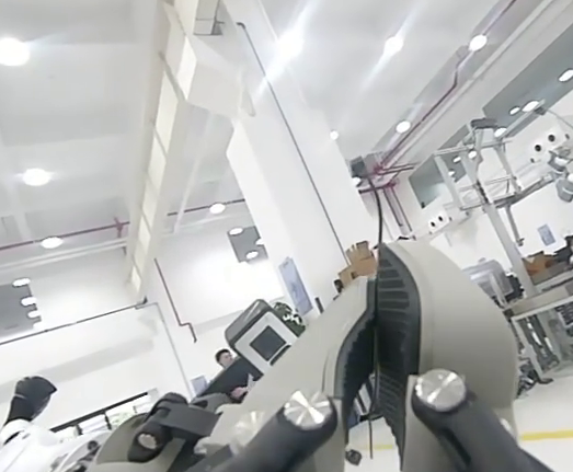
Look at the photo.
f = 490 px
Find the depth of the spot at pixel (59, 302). 6.58 m
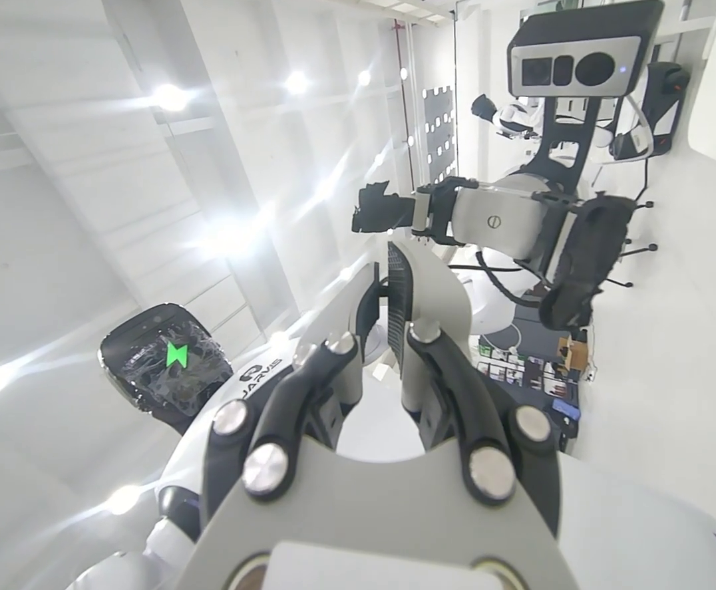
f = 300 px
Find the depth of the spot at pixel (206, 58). 3.82 m
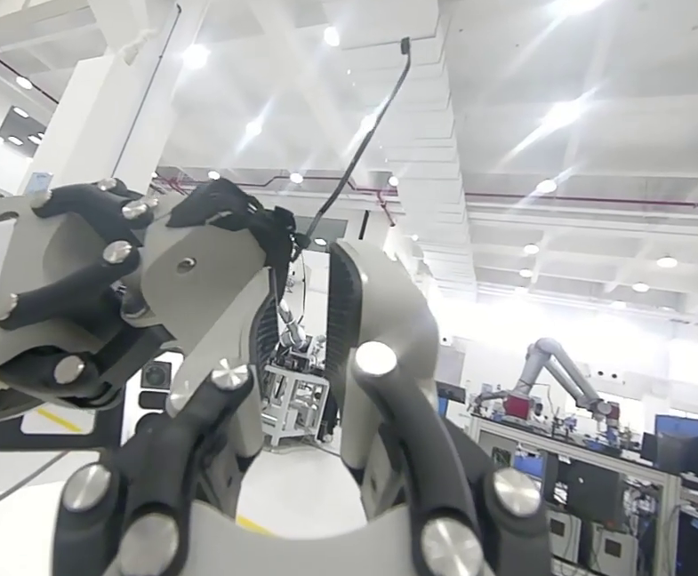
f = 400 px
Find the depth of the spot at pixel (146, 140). 4.25 m
